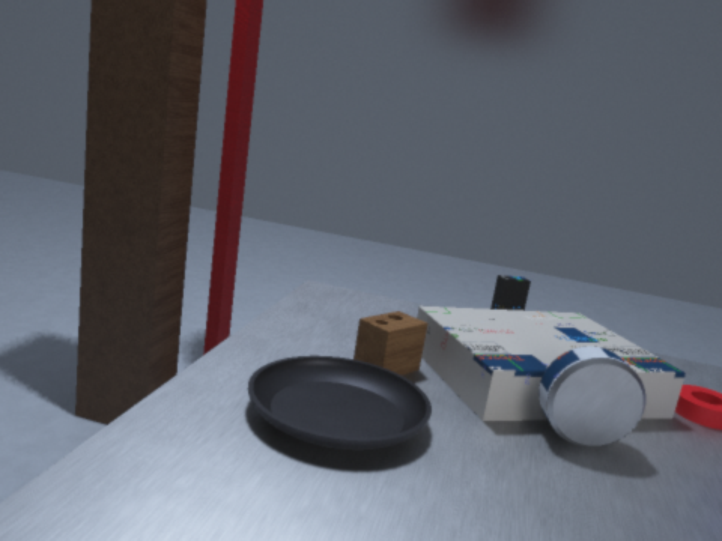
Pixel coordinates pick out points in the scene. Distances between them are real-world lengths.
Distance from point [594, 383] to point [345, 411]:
21.5 cm
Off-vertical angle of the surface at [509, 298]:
1°
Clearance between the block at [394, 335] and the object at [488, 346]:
1.6 cm
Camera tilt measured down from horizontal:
14°
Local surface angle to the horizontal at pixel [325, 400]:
0°
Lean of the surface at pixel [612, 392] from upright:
0°
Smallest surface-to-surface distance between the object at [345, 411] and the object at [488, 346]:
5.5 cm
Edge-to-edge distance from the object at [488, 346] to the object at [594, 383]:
0.6 cm
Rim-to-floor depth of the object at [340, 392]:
1.7 cm
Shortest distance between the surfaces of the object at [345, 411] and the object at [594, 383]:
10.0 cm
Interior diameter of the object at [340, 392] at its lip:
15.1 cm
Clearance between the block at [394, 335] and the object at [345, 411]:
1.2 cm
